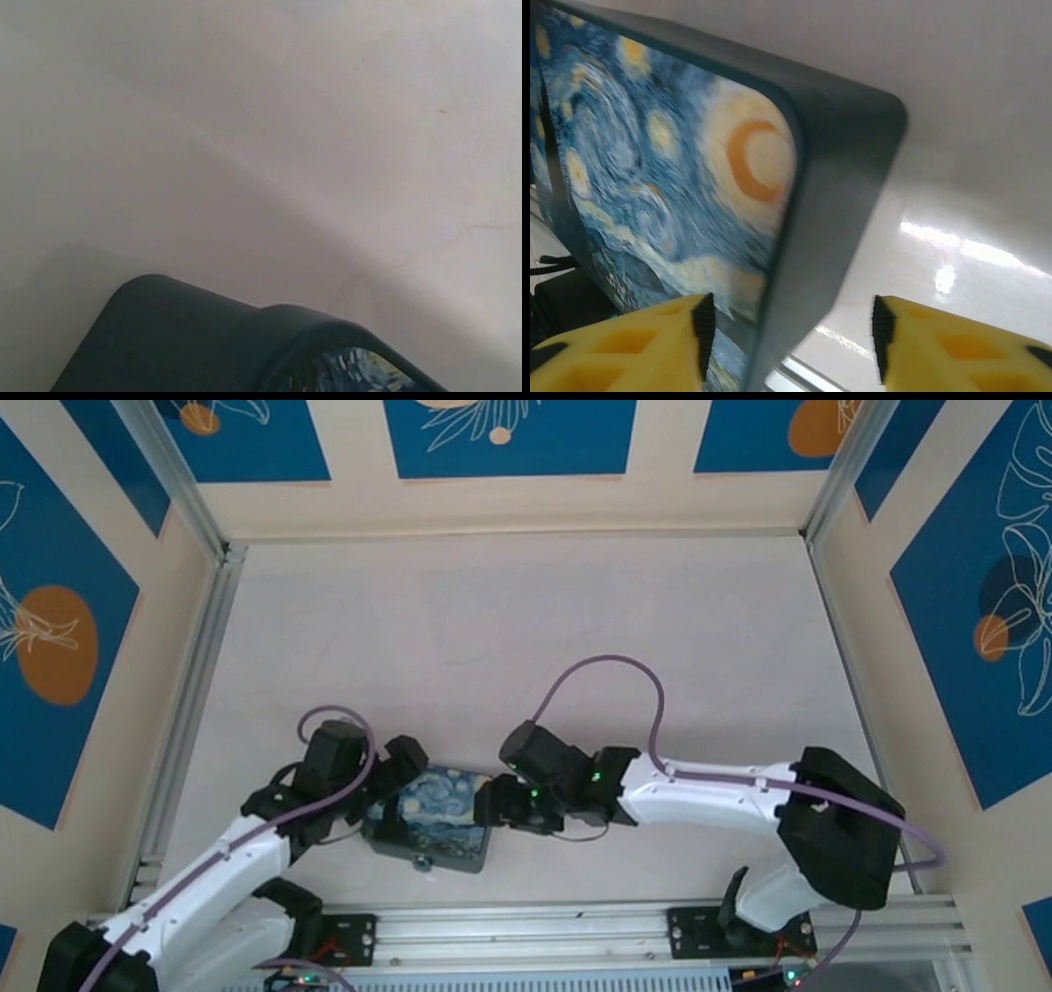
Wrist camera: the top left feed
> The pale table @ <254, 101> or the point at <392, 38>, farther from camera?
the point at <392, 38>
> How far from the pale table @ <254, 101> is the point at <374, 331>?
8.4 centimetres
> The point at <51, 134> vs the point at <219, 9>: is the first one farther from the camera? Yes or no?
no
> Which lies at a shorter distance from the camera: the point at <219, 365> or the point at <374, 331>?
the point at <219, 365>
> Which of the two, the point at <87, 93> or the point at <497, 21>, is further from the camera?
the point at <497, 21>
> how far away is the point at <51, 134> from the point at <87, 93>
1.3 centimetres
